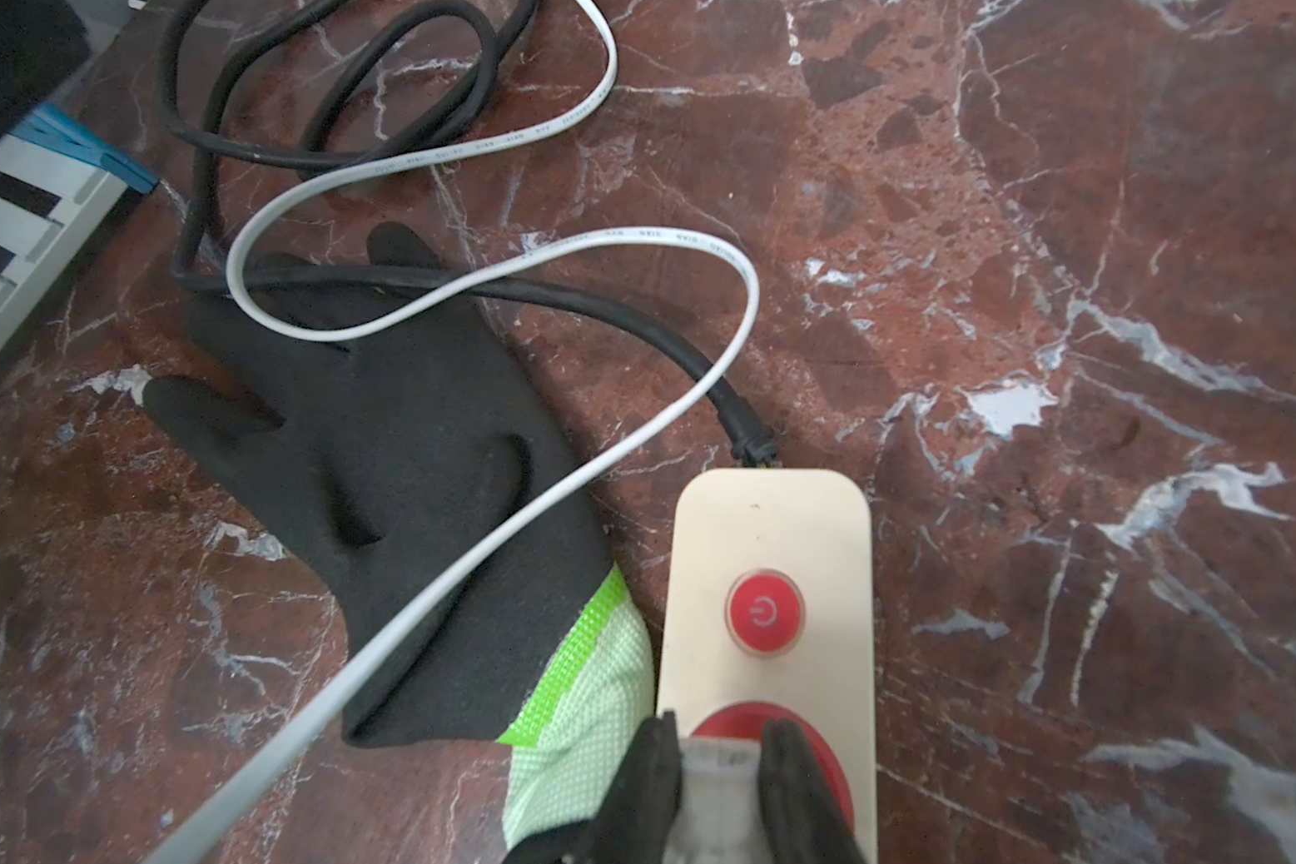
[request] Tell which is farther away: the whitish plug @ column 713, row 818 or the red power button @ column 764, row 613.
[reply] the red power button
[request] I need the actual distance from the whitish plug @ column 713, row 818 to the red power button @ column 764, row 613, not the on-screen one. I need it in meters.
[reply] approx. 0.048 meters
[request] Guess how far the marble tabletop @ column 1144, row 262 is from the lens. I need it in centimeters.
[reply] approx. 15.9 centimeters
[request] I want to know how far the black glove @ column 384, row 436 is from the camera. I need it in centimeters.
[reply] approx. 18.4 centimeters
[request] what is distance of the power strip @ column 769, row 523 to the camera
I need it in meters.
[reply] approx. 0.129 meters
